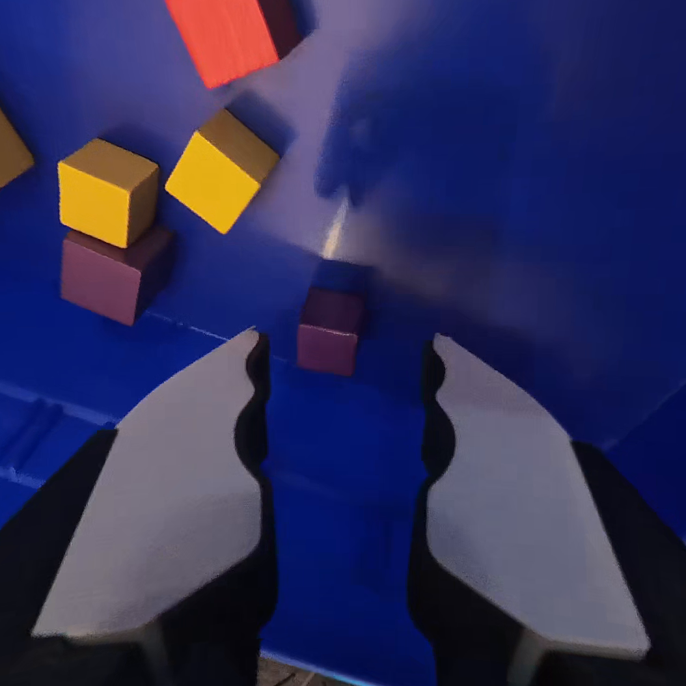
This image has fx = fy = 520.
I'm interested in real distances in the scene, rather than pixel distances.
A straight line from the spot at <532, 216> to the spot at <137, 612> would be 0.14 metres long.
From the spot at <677, 304> to the spot at <502, 43> it is 0.09 metres.
Checking the spot at <479, 433> against the spot at <137, 612>, the one with less depth is the spot at <137, 612>.
Judging by eye, the spot at <502, 43> is 0.13 metres from the camera.
Judging by eye, the spot at <532, 216> is 0.15 metres from the camera.
Measured from the camera, the closer of the spot at <677, 304> and the spot at <513, 41> is the spot at <513, 41>.
The picture puts the spot at <401, 329> at a depth of 0.19 metres.
